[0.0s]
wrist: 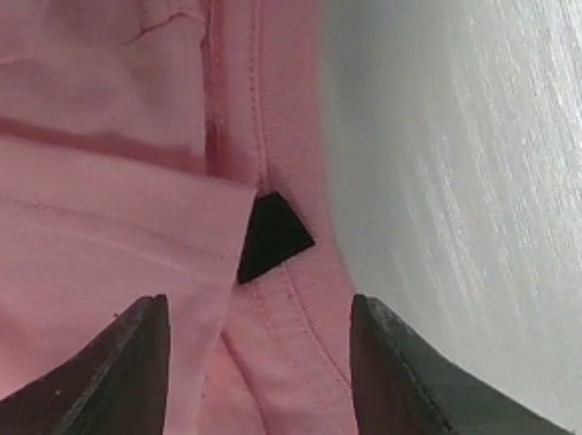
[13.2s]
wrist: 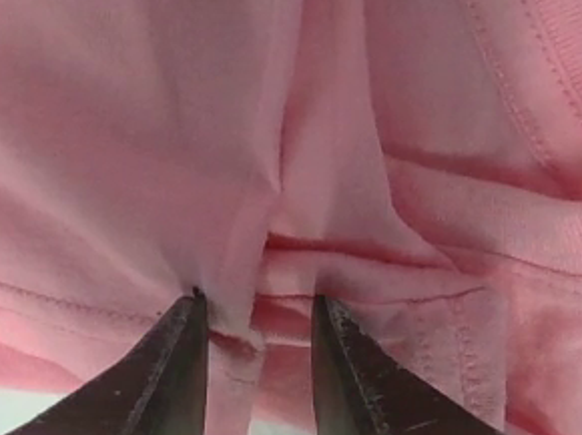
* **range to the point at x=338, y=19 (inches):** 5
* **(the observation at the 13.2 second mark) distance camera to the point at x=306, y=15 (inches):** 5
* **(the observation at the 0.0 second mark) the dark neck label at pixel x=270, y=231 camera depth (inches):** 7
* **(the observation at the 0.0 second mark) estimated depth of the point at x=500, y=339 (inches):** 7
